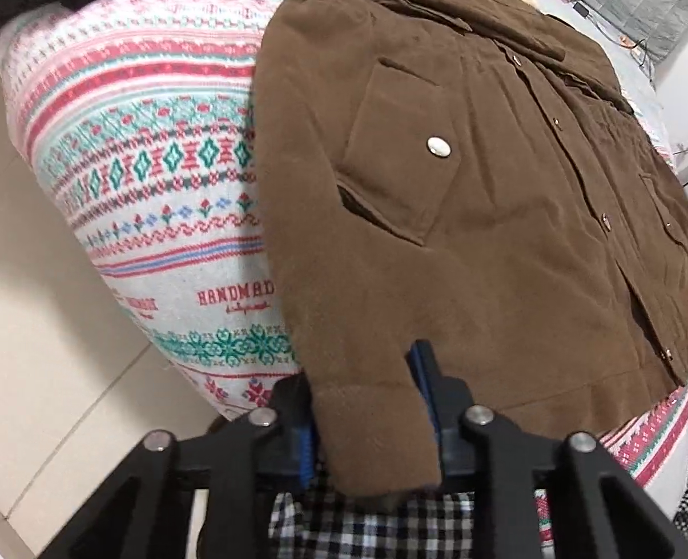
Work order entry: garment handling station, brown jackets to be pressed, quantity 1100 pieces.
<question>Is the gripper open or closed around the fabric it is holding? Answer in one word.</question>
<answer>Closed</answer>
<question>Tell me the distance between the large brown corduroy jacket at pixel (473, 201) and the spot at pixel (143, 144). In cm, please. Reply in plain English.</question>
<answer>Between the large brown corduroy jacket at pixel (473, 201) and the spot at pixel (143, 144), the distance is 17.7 centimeters.</answer>
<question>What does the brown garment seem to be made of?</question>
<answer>Soft woven fabric, possibly corduroy</answer>
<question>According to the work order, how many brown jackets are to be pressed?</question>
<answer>The work order calls for 1100 pieces to be pressed.</answer>
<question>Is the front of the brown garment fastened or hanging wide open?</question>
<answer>The front of the garment is fastened.</answer>
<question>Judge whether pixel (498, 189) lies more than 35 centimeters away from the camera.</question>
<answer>No.</answer>
